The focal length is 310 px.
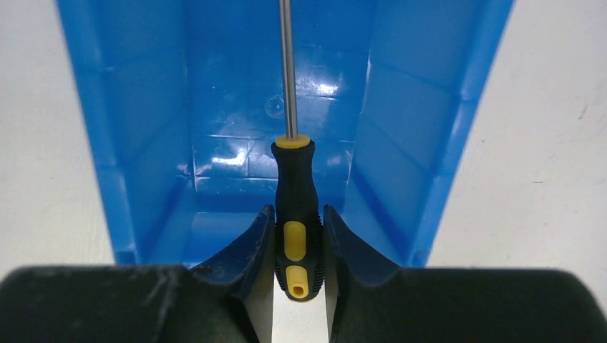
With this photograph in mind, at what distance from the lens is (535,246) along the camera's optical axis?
32.3cm

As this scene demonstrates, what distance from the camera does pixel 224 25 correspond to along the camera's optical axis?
194mm

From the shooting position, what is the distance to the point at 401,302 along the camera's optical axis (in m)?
0.041

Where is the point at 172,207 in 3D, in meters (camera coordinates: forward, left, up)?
(0.188, 0.080, -0.020)

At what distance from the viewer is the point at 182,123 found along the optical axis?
0.663 ft

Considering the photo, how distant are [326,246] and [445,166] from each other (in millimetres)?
62

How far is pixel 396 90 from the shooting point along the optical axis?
0.559 feet

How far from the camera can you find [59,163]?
218 millimetres

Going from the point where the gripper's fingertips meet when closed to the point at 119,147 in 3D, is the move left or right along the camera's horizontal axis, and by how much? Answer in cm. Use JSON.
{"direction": "left", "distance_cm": 7.1}

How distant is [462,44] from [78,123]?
0.765 ft

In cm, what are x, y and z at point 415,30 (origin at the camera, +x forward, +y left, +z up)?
(15.2, -5.5, 7.1)

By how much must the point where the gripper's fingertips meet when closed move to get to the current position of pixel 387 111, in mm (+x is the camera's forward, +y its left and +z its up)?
(33, -51, 55)

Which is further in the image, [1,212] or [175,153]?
[1,212]

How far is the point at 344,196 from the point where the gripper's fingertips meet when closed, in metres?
0.114

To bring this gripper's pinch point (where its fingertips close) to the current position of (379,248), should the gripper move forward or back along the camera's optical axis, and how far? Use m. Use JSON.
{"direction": "forward", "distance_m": 0.042}

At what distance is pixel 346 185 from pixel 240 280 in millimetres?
197

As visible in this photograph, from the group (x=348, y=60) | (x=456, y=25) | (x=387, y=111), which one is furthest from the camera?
(x=348, y=60)

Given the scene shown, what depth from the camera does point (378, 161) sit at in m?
0.193

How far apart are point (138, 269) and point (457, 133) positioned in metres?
0.125

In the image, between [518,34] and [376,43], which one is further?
[518,34]

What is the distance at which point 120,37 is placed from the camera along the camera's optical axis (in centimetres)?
11.6

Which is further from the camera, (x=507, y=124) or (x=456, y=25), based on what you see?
(x=507, y=124)

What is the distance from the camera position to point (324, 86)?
8.59 inches

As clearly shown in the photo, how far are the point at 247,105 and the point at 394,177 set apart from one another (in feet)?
0.368

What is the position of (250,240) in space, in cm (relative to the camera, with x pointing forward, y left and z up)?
(9.7, 1.7, -2.1)

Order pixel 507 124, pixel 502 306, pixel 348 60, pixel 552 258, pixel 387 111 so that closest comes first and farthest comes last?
pixel 502 306 → pixel 387 111 → pixel 348 60 → pixel 507 124 → pixel 552 258

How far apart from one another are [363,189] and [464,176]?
11.4cm
